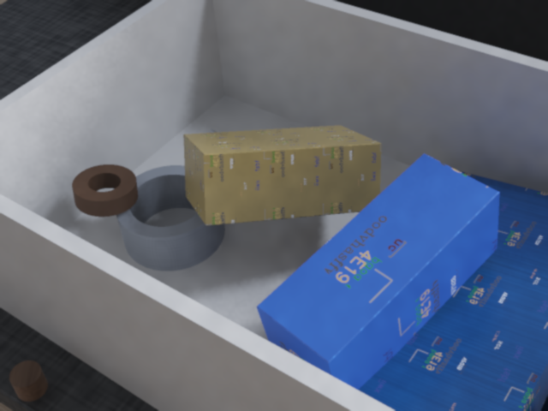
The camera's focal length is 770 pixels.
**What's the camera's distance to the cylinder at (28, 380) (cm)? Format: JSON**
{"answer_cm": 65}

**Could you work out the distance between the box at (384, 272) and the cylinder at (28, 380) (cm)? Format: JSON**
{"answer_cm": 32}

**Looking at this photo, what's the depth of the box at (384, 272) (cm)? Format: JSON**
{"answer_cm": 56}

**How far is pixel (464, 263) from pixel (201, 141) (cm)? Format: JSON**
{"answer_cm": 26}

